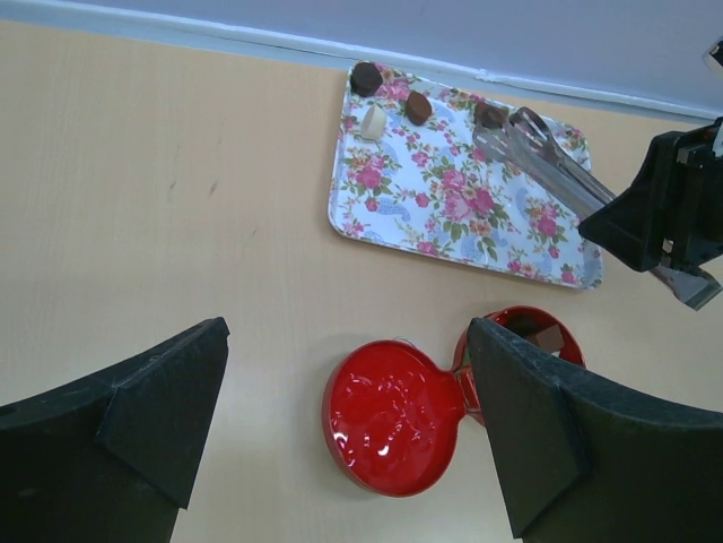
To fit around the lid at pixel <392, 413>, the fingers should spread 4 inches.
